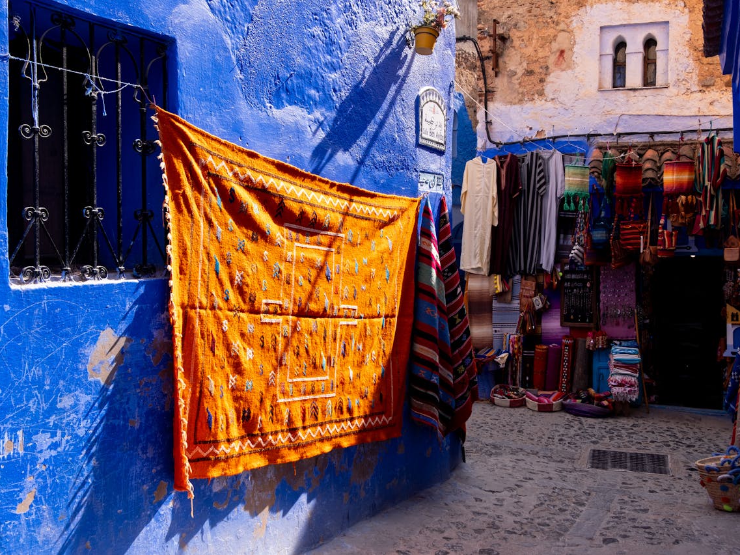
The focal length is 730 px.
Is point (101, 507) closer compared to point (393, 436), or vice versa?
point (101, 507)

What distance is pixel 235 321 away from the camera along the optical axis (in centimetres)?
368

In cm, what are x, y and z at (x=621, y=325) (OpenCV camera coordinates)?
(341, 65, 982)

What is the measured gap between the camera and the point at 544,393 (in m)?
9.89

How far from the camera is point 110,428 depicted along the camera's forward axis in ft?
10.3

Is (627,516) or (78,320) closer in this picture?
(78,320)

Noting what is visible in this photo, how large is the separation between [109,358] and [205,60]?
59.8 inches

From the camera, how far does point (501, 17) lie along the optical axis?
38.6 ft

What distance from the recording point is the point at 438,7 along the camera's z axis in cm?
555

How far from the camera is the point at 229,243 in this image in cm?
364

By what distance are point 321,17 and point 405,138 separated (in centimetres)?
133

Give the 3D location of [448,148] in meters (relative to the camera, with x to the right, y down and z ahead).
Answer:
(0.68, -1.11, 6.31)

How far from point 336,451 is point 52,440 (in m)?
2.17

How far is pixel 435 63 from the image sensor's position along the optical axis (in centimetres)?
598

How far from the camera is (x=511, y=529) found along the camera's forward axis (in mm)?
5024

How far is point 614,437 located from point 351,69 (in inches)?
212

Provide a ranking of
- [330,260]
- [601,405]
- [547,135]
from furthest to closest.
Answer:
[547,135] > [601,405] > [330,260]

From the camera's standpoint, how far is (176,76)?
3.45m

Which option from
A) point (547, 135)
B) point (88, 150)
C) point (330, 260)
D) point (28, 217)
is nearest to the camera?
point (28, 217)

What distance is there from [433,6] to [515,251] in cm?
511

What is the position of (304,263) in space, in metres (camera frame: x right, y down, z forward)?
(-0.37, -0.08, 4.21)

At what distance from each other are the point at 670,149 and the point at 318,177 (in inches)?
256

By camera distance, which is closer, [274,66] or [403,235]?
[274,66]
